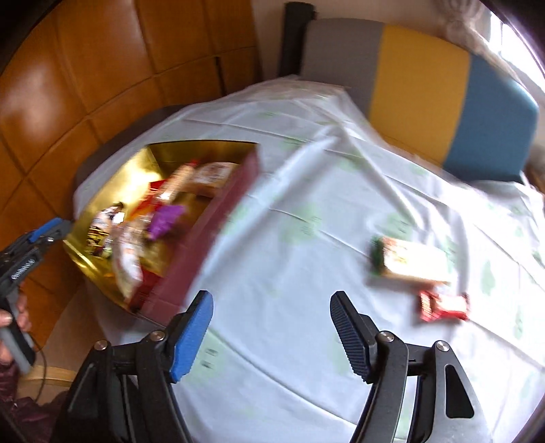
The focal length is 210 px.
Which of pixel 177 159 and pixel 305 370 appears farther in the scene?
pixel 177 159

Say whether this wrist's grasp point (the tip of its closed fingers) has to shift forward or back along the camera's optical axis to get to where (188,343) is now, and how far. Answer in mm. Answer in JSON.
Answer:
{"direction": "back", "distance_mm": 55}

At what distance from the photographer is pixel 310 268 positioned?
220 mm

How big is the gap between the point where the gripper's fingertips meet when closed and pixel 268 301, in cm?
7.8

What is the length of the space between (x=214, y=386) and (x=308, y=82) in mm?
966

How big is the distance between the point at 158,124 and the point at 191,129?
0.734 ft

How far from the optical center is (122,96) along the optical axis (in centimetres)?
59.2

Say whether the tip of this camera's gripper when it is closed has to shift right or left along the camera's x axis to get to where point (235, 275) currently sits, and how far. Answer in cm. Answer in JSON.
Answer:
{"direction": "left", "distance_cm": 4.0}

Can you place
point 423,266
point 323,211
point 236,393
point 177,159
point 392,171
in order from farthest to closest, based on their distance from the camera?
point 177,159
point 392,171
point 323,211
point 423,266
point 236,393

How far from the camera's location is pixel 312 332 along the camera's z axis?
0.183m

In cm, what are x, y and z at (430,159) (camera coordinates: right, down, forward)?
(64.4, -31.9, 62.0)

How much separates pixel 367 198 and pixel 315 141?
15.8cm

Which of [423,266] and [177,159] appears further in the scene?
[177,159]

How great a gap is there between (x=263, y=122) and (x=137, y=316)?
17.43 inches

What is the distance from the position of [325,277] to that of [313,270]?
0.048 feet

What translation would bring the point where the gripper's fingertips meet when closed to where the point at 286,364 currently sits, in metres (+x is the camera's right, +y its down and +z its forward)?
(0.013, 0.078, 0.037)

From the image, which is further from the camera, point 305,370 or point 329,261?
point 329,261

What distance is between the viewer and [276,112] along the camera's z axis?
18.05 inches

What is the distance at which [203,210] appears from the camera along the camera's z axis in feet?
0.924

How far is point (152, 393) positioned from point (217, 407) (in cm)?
15.1

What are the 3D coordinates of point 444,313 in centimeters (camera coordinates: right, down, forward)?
(19.2, 8.3, 16.1)

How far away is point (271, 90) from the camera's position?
0.613 meters

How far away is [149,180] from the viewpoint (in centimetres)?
35.6

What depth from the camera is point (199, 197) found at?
0.975 feet

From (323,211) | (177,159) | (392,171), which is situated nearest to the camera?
(323,211)

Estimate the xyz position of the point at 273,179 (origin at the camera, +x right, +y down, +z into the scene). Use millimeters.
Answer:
(3, -88, 303)

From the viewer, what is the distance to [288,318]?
7.57 inches
